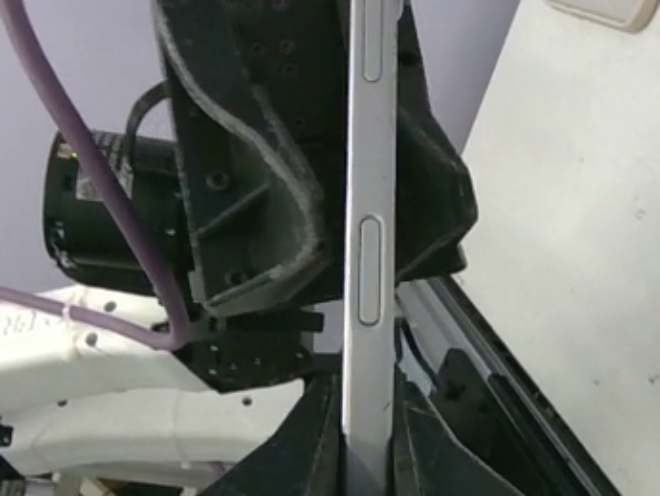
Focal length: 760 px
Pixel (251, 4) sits 10 inches from the camera.
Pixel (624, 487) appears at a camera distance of 16 inches.
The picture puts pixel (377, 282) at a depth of 5 inches.
